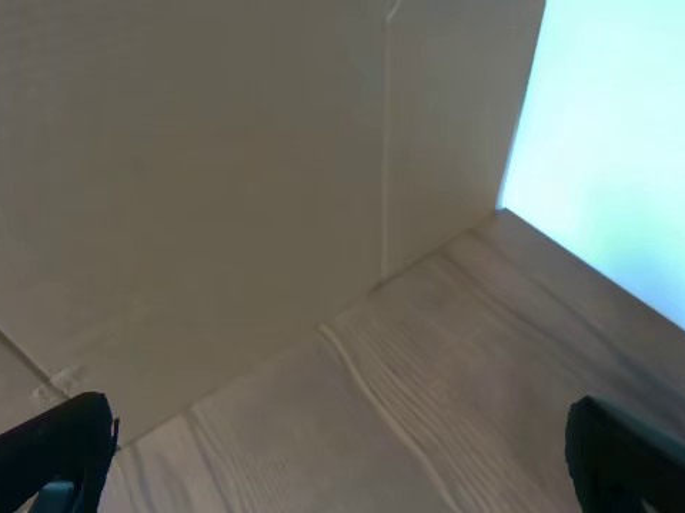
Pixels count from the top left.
Does the glowing pale panel at (678, 143) fall at a range of less than 11 inches from the camera? -> no
distance from camera to the beige wall at (164, 170)? Give it in inches. -> 14.0 inches
Estimate the distance from the camera to the spot at (250, 264). Give it in inches. -> 18.8 inches
Does the spot at (99, 228) appear closer to the camera than the spot at (24, 177) in this picture? -> no
Distance of the spot at (93, 208) from the lens? Give it in inches. -> 13.4 inches
Which one is closer up, the spot at (80, 493) or the spot at (297, 99)? -> the spot at (80, 493)
Taking depth into account, what's the distance between the glowing pale panel at (678, 143) and the beige wall at (164, 170)? Give it in inches. -> 19.2 inches
What depth would a depth sensor at the camera report for the spot at (376, 24)? Give it in inches. -> 15.3 inches
